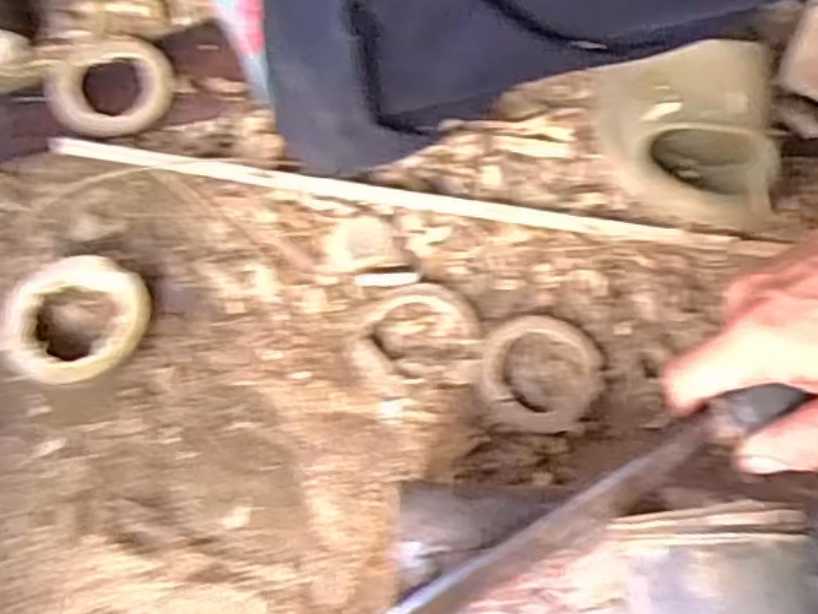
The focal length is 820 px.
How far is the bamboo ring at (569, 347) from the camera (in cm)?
46.1
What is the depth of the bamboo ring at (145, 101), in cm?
52.8
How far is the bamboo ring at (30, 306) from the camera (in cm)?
45.3
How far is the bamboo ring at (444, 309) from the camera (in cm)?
47.2
